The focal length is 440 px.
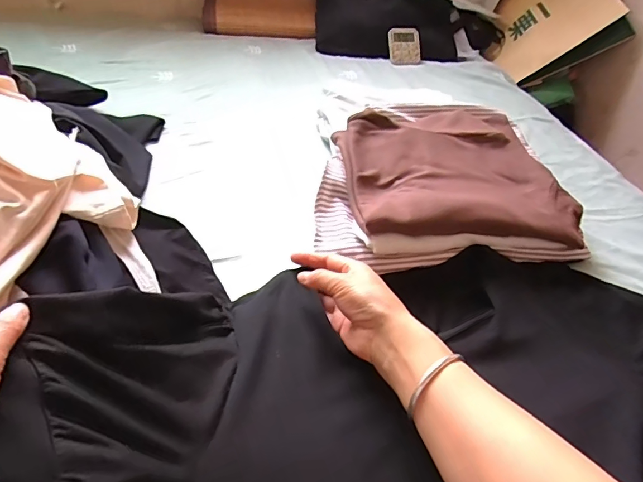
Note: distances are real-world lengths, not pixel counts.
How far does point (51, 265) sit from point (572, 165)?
748mm

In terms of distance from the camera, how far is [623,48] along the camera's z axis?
95.5 centimetres

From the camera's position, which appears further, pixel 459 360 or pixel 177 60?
pixel 177 60

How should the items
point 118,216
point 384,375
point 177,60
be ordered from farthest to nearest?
point 177,60 → point 118,216 → point 384,375

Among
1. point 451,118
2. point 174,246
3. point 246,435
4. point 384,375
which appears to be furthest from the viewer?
point 451,118

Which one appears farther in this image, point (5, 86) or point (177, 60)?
point (177, 60)

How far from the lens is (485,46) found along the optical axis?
1.152 metres

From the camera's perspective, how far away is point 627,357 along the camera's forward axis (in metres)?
0.437

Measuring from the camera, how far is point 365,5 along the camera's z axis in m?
1.082

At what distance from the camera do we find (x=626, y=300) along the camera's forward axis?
1.606 ft

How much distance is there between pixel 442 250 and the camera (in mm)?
493

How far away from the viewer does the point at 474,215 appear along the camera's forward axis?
0.498m

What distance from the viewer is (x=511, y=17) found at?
113.7 centimetres

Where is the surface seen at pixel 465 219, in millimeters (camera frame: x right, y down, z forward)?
(167, -25, 495)

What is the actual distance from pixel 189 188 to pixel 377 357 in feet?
1.258

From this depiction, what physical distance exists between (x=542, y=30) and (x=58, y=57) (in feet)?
3.588

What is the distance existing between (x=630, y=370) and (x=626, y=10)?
0.873 metres

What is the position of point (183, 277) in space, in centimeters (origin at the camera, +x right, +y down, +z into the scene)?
(-13.5, 3.6, 44.4)

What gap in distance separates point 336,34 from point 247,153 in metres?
0.565

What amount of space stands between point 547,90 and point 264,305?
1.063 meters

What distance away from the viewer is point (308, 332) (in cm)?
40.9

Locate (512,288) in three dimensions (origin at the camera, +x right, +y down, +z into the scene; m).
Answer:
(0.214, 0.053, 0.476)

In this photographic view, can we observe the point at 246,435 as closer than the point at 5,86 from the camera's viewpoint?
Yes
